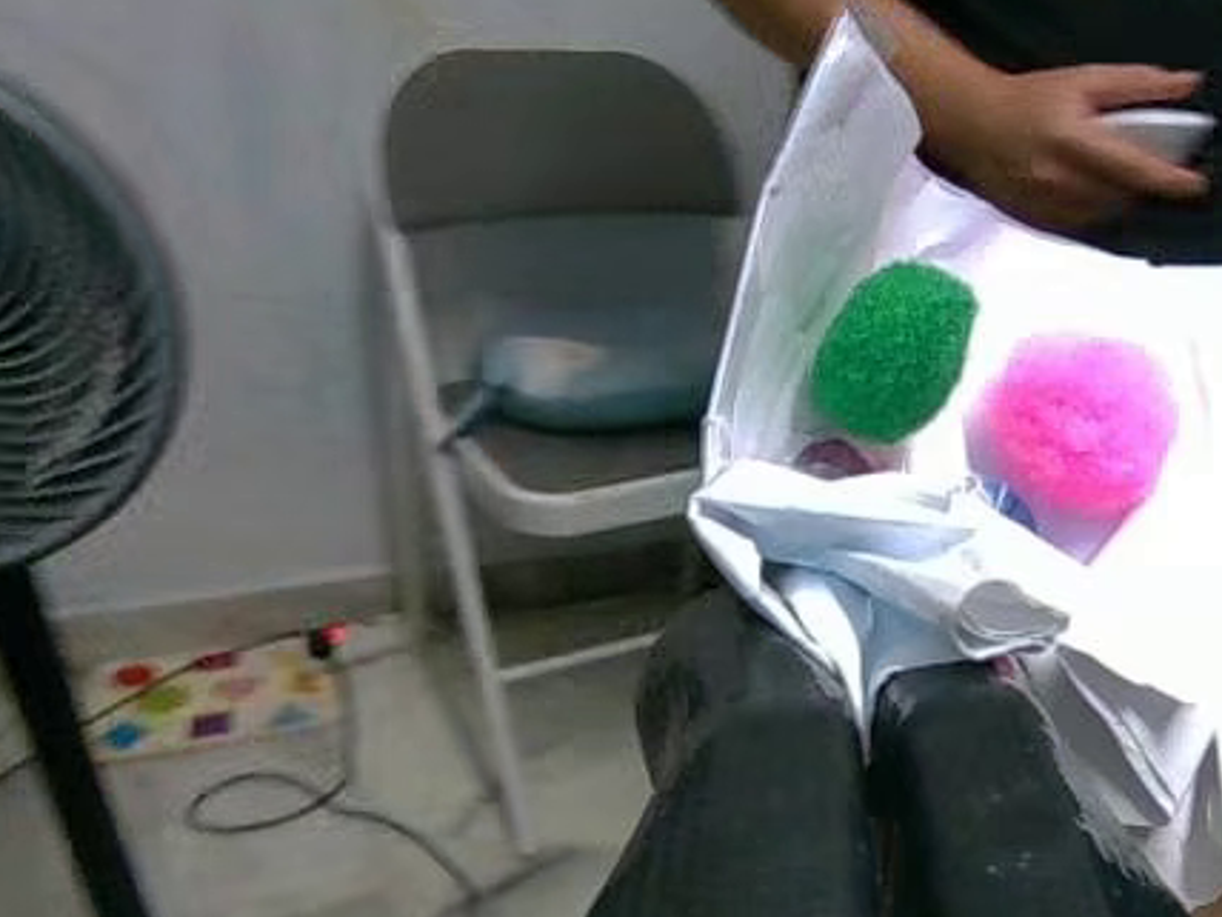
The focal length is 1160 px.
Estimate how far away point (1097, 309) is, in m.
0.127
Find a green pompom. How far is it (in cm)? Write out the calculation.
Pixel: (892, 352)
Edge pixels: (851, 436), (935, 268)
Apparent size = √((935 − 851)² + (436 − 268)²) = 188 px
True size ≈ 1.8 cm
Distance from the camera = focal length × true size ÷ apparent size = 1160 × 1.8 ÷ 188 = 11.1 cm
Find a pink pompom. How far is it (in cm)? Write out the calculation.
Pixel: (1077, 424)
Edge pixels: (1006, 363), (1150, 494)
Apparent size = √((1150 − 1006)² + (494 − 363)²) = 195 px
True size ≈ 1.9 cm
Distance from the camera = focal length × true size ÷ apparent size = 1160 × 1.9 ÷ 195 = 11.3 cm
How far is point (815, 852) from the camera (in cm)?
6.2
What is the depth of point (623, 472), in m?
1.077
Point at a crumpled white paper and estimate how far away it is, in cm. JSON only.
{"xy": [1186, 501], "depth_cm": 11.6}
